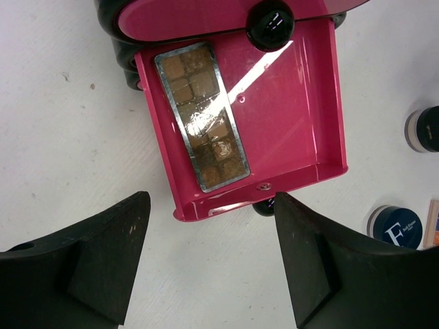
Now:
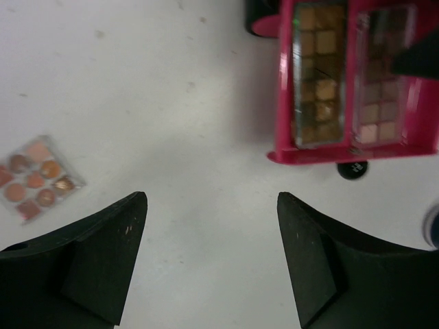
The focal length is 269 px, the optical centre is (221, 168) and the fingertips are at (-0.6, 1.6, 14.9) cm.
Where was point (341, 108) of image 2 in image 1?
[238, 142]
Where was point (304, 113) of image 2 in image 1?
[200, 157]
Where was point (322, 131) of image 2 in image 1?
[226, 169]
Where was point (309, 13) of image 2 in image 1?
[175, 60]
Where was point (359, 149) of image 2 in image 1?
[269, 183]
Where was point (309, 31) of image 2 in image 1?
[180, 78]
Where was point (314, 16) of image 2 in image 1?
[181, 63]
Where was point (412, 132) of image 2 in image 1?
[321, 152]
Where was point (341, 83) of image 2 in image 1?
[230, 118]
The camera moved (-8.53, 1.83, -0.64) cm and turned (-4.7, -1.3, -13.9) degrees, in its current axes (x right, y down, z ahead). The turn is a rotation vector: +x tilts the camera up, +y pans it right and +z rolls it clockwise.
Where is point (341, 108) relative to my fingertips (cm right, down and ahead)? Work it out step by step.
In image 1: (238, 142)
Lens distortion: small
Without the rotation = (238, 142) rotated by (4.7, 1.3, 13.9) degrees = (253, 125)
Disparity in x = 253 - 341 = -88 px
Pixels from centre = 253 - 221 = 32 px
Depth = (focal length * move right - pixels from centre * move ahead) / disparity = (269 * (-8.53) - 32 * (-0.64)) / (-88) = (-2294.57 - (-20.48)) / (-88) = -2274.09 / (-88) = 25.8 cm
Right of the camera ~ 11.7 cm
Down from the camera ~ -5.8 cm
Offset = (right, down, depth) - fingertips = (11.7, -5.8, 25.8) - (-0.6, 1.6, 14.9) = (12.3, -7.4, 10.9) cm
Would closing now pinch that exact spot? no
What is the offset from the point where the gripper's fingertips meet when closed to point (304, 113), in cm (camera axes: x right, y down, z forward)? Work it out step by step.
In image 1: (200, 157)
Lens distortion: small
Without the rotation = (200, 157) rotated by (4.7, 1.3, 13.9) degrees = (212, 131)
Disparity in x = 212 - 304 = -92 px
Pixels from centre = 212 - 221 = -9 px
Depth = (focal length * move right - pixels from centre * move ahead) / disparity = (269 * (-8.53) - (-9) * (-0.64)) / (-92) = (-2294.57 - 5.76) / (-92) = -2300.33 / (-92) = 25.0 cm
Right of the camera = (x - centre x) * depth / focal length = (304 - 221) * 25.0 / 269 = 7.7 cm
Down from the camera = (y - centre y) * depth / focal length = (113 - 168) * 25.0 / 269 = -5.1 cm
Offset = (right, down, depth) - fingertips = (7.7, -5.1, 25.0) - (-0.6, 1.6, 14.9) = (8.3, -6.7, 10.1) cm
Would closing now pinch that exact spot? no
